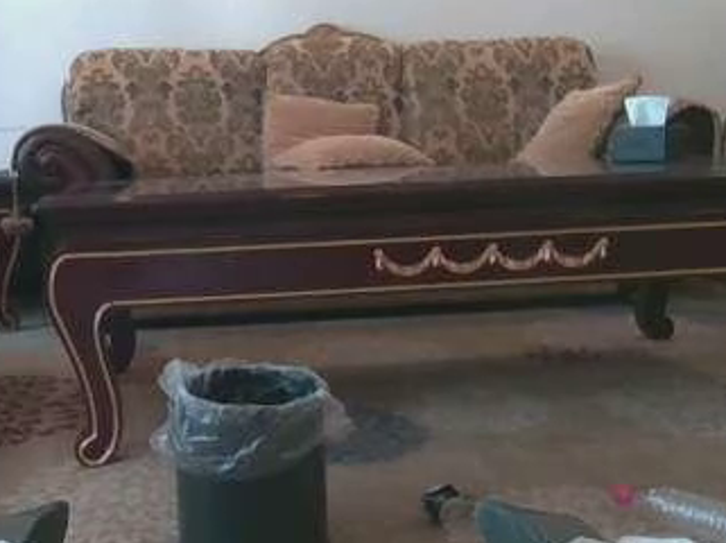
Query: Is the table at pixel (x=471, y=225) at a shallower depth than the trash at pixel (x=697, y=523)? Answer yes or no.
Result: no
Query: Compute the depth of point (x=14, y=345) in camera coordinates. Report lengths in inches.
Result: 103.5 in
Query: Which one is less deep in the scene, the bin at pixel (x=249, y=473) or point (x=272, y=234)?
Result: the bin at pixel (x=249, y=473)
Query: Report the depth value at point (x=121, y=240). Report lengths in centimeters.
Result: 158.6 cm
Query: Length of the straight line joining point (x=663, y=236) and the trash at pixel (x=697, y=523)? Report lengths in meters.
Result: 0.639 m
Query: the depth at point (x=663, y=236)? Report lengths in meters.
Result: 1.826 m
